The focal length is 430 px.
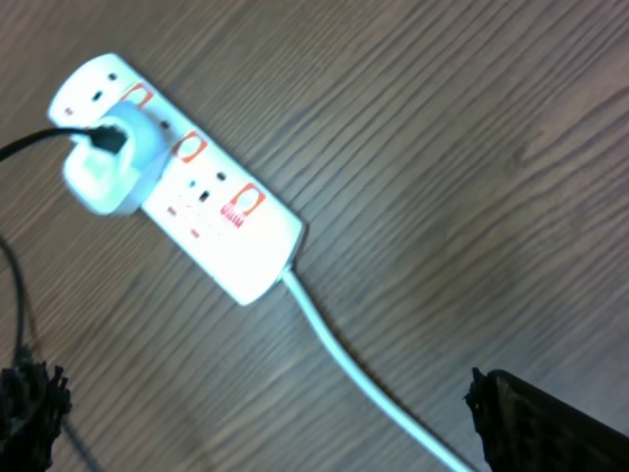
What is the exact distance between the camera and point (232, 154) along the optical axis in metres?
0.301

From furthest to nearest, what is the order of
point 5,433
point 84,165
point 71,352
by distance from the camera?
point 71,352 → point 84,165 → point 5,433

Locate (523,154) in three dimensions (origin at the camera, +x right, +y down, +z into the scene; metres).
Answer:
(0.131, -0.052, 0.281)

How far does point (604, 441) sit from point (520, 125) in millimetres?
251

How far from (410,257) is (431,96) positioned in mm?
107

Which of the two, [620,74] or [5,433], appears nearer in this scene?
[5,433]

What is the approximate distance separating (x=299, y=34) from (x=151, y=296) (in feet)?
0.711

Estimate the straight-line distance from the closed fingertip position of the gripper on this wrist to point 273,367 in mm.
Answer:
209

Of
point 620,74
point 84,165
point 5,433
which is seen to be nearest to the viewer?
point 5,433

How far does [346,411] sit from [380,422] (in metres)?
0.023

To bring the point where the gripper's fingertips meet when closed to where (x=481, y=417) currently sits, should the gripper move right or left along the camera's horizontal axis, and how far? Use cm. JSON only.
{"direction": "right", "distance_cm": 4.6}

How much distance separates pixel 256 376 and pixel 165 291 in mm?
90

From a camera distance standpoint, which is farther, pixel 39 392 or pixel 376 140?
pixel 376 140

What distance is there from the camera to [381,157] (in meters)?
0.290

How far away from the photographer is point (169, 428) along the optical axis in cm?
30.3

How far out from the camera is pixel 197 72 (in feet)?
1.002

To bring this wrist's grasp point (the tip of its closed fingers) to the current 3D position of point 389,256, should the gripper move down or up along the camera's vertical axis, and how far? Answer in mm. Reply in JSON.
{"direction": "up", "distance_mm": 21}

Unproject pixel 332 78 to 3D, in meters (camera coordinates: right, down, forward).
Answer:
(0.012, -0.109, 0.294)

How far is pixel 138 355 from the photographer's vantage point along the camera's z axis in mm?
306

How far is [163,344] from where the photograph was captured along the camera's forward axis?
304mm

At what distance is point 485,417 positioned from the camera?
98mm

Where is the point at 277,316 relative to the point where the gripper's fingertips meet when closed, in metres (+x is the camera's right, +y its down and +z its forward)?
(-0.018, 0.022, 0.201)

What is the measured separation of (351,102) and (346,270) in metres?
0.114

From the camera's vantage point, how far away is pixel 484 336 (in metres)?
0.281

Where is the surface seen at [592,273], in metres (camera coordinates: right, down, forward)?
(0.169, 0.023, 0.275)

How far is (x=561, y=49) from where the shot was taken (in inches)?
11.00

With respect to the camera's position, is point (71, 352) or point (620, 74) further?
point (71, 352)
